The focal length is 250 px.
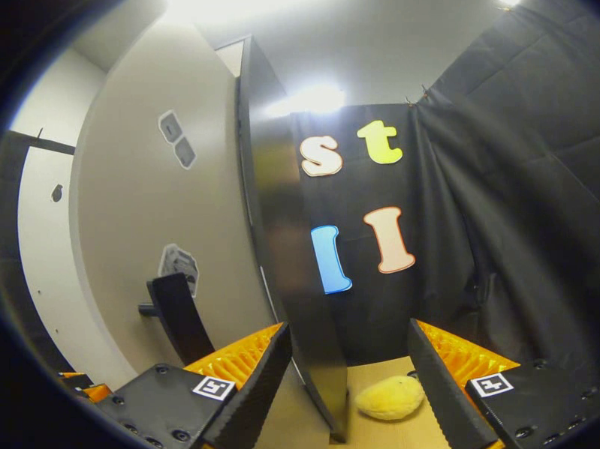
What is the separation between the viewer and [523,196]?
488mm

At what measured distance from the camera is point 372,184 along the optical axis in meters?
1.01

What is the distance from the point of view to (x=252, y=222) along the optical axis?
0.32 m

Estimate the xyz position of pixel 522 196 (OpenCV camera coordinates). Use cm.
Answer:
(66.9, -10.2, 49.5)

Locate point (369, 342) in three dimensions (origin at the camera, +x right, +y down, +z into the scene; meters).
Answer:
(0.264, 0.559, 0.858)

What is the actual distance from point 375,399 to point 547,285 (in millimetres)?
629

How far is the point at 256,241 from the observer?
321mm

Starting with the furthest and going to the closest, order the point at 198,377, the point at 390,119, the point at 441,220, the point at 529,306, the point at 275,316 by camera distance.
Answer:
1. the point at 390,119
2. the point at 441,220
3. the point at 529,306
4. the point at 275,316
5. the point at 198,377

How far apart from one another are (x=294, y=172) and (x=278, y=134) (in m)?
0.13

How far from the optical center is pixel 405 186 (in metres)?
1.01

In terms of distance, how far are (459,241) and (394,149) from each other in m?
0.59

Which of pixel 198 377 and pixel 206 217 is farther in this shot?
pixel 206 217

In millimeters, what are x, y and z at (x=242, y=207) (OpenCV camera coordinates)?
(-78, -26, 317)

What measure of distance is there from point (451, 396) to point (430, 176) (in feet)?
3.73

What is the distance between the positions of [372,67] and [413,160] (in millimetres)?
753

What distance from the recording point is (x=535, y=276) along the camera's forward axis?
449mm

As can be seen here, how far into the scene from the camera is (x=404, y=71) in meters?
1.08

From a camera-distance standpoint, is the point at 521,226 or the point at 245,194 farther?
the point at 521,226

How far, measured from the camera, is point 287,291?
0.35 metres

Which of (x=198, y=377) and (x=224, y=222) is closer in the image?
(x=198, y=377)

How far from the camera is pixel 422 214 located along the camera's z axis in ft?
3.21

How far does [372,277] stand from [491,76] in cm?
102.1

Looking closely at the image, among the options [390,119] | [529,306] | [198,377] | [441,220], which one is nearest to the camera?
[198,377]
